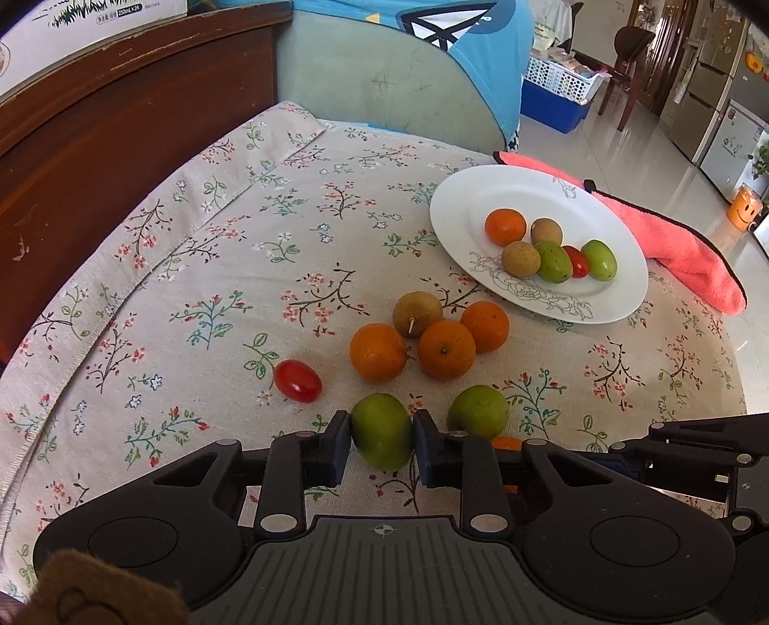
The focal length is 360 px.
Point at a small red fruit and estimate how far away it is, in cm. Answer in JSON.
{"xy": [577, 259], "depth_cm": 25.3}
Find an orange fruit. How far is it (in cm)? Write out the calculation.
Location: (378, 348)
Edge pixels: (378, 323), (378, 381)
Apparent size = 381 − 323 = 58 px
True size ≈ 3.1 cm
Depth = focal length × true size ÷ apparent size = 360 × 3.1 ÷ 58 = 19.2 cm
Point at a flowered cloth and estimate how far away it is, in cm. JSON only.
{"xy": [289, 237], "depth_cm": 26.7}
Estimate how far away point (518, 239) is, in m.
0.266
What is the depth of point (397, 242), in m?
0.279
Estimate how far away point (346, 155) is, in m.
0.372
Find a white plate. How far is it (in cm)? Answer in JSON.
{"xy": [465, 198], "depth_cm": 31.1}
